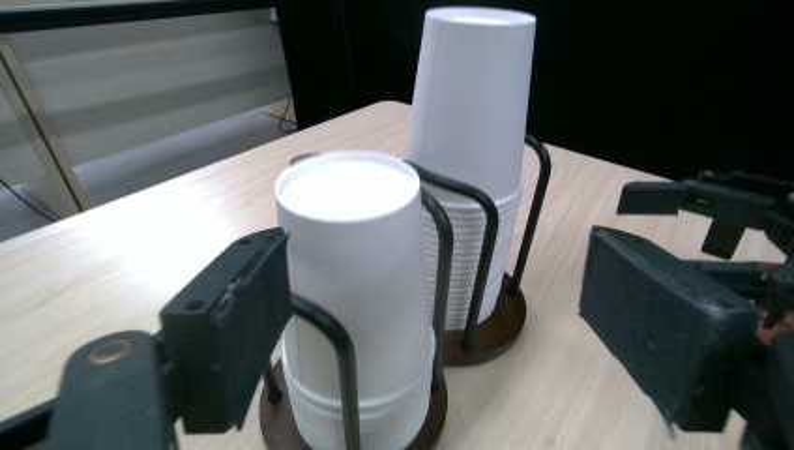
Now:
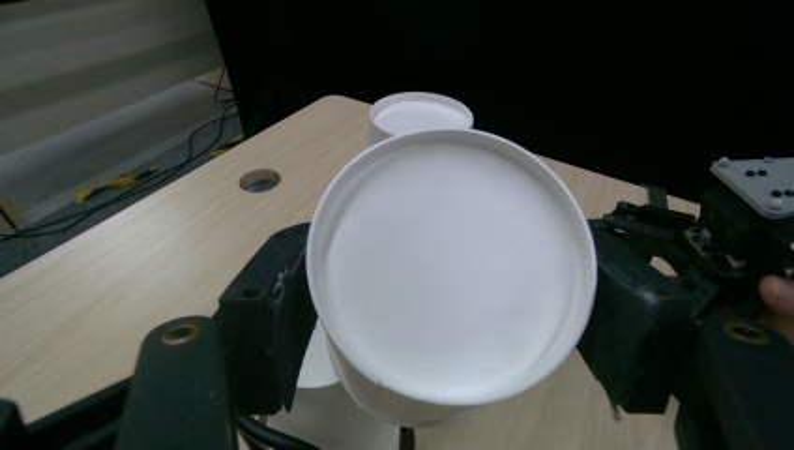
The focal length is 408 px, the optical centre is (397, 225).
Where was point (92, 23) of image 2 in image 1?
[182, 52]
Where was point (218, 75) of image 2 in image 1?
[284, 106]
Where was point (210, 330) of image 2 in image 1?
on the gripper
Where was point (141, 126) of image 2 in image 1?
[210, 148]
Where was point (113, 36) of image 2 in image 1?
[197, 64]
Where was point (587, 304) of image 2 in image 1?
moved
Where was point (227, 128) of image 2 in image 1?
hidden
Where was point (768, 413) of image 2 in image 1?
on the gripper
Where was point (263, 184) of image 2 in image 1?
hidden
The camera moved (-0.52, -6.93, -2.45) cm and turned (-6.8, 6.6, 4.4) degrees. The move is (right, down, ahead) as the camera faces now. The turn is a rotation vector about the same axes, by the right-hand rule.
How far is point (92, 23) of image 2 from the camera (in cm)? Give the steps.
Same point in image 1: (182, 52)
Lens distortion: small
With the camera's turn undone = (182, 52) rotated by (6.8, -6.6, -4.4) degrees = (85, -3)
Shift in y = -3 - 23 = -26 px
Pixels from centre = -3 - 225 = -228 px
Depth = (focal length × move down - pixels from centre × move ahead) / shift = (408 × (-6.93) - (-228) × (-2.45)) / (-26) = (-2827.44 - 558.6) / (-26) = -3386.04 / (-26) = 130.2 cm
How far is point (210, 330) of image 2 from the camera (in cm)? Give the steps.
Same point in image 1: it moves with the camera, so can't triangulate
Depth by eye ≈ 6.7 cm
